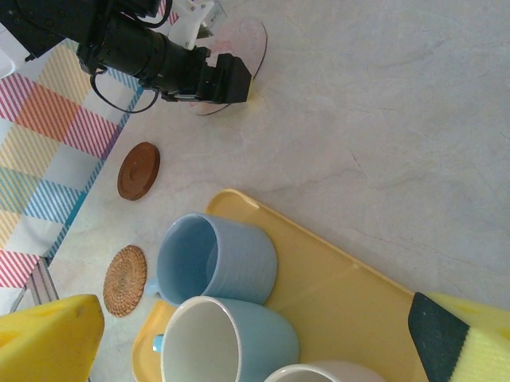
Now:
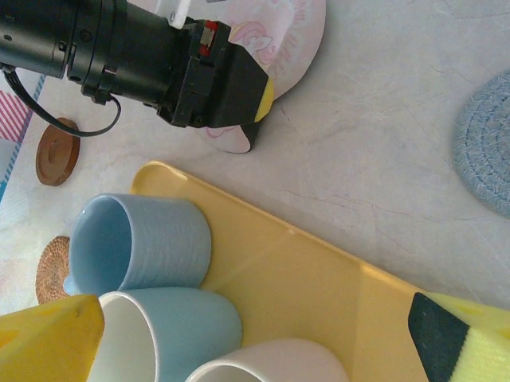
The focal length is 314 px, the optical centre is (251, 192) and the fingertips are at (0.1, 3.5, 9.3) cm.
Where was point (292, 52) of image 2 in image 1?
[366, 106]
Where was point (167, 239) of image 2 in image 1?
[244, 258]
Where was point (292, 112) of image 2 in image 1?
[363, 160]
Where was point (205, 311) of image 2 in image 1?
[274, 326]
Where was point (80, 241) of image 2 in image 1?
[165, 251]
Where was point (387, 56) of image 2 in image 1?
[457, 120]
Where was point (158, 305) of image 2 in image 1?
[241, 314]
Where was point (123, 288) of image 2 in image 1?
[206, 295]
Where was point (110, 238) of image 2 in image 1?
[187, 251]
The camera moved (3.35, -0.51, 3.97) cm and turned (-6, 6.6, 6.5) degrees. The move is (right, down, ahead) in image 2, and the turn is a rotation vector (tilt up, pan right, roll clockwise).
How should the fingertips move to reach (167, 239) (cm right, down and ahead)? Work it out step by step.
Match in image 1: (244, 258)
Lens distortion: small
Corrected for the turn = (244, 258) rotated by (6, -6.6, -6.5) degrees = (214, 227)
Parallax in x = 214 − 167 = 47 px
Pixels from centre = 214 − 251 = -37 px
Depth = (focal length × move right − pixels from centre × move ahead) ÷ parallax = (314 × 3.35 − (-37) × 3.97) ÷ 47 = (1051.9 − (-146.89)) ÷ 47 = 1198.79 ÷ 47 = 25.5 cm
Right of the camera = (x − centre x) × depth ÷ focal length = (167 − 251) × 25.5 ÷ 314 = -6.8 cm
Down from the camera = (y − centre y) × depth ÷ focal length = (239 − 192) × 25.5 ÷ 314 = 3.8 cm
Offset = (right, down, depth) − fingertips = (-6.8, 3.8, 25.5) − (0.1, 3.5, 9.3) = (-6.9, 0.3, 16.2) cm
Between the fingers? no
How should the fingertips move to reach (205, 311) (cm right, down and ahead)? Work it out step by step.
Match in image 1: (274, 326)
Lens distortion: small
Corrected for the turn = (274, 326) rotated by (6, -6.6, -6.5) degrees = (250, 287)
Parallax in x = 250 − 205 = 45 px
Pixels from centre = 250 − 251 = -1 px
Depth = (focal length × move right − pixels from centre × move ahead) ÷ parallax = (314 × 3.35 − (-1) × 3.97) ÷ 45 = (1051.9 − (-3.97)) ÷ 45 = 1055.87 ÷ 45 = 23.5 cm
Right of the camera = (x − centre x) × depth ÷ focal length = (205 − 251) × 23.5 ÷ 314 = -3.4 cm
Down from the camera = (y − centre y) × depth ÷ focal length = (311 − 192) × 23.5 ÷ 314 = 8.9 cm
Offset = (right, down, depth) − fingertips = (-3.4, 8.9, 23.5) − (0.1, 3.5, 9.3) = (-3.5, 5.4, 14.2) cm
Between the fingers? no
